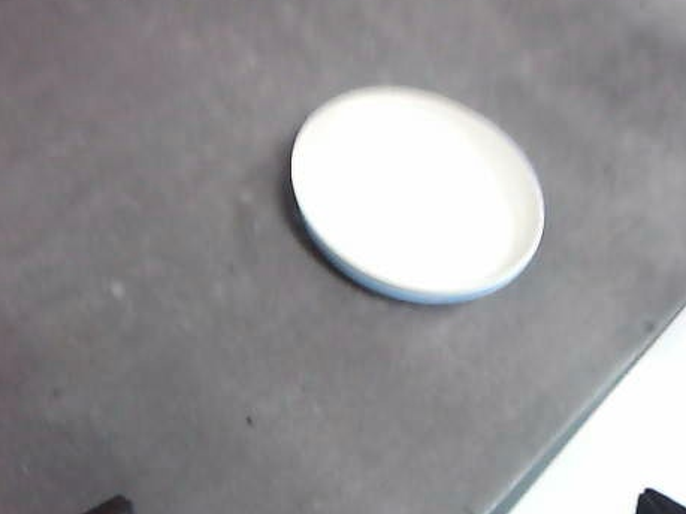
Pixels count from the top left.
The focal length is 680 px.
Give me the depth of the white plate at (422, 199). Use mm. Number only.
556
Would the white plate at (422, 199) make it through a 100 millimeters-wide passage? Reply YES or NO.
NO
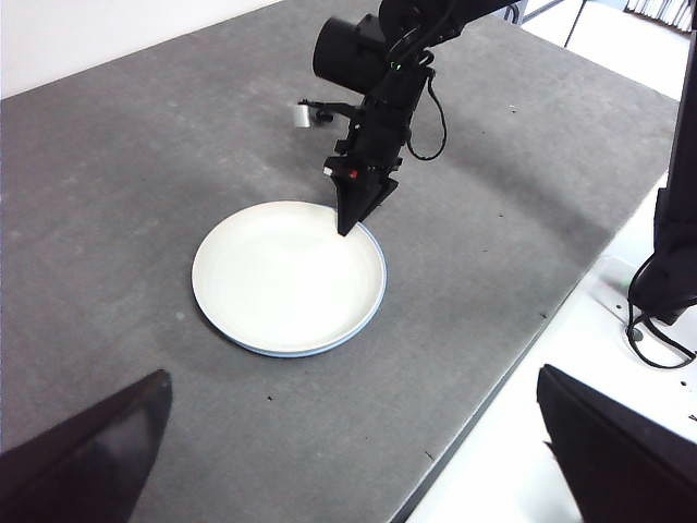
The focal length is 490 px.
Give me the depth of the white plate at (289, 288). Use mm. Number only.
555
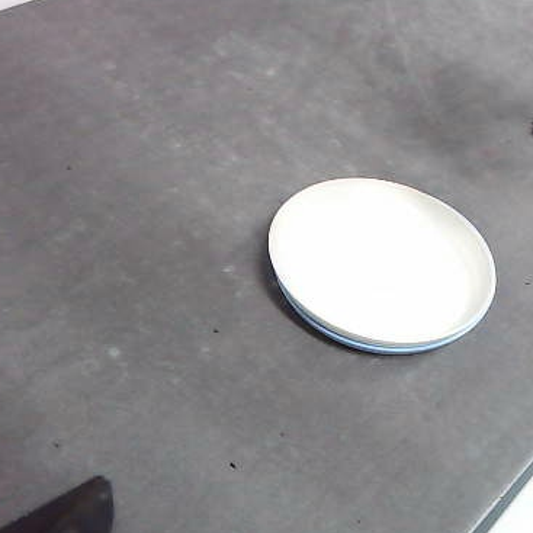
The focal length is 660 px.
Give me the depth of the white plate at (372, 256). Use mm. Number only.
606
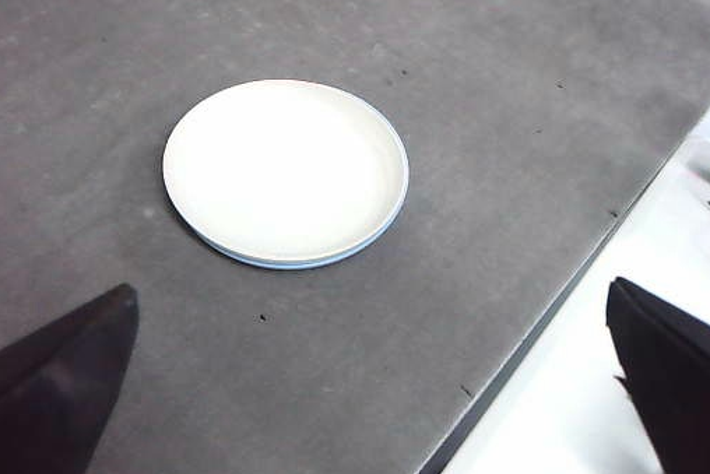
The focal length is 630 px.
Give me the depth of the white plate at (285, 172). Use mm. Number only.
563
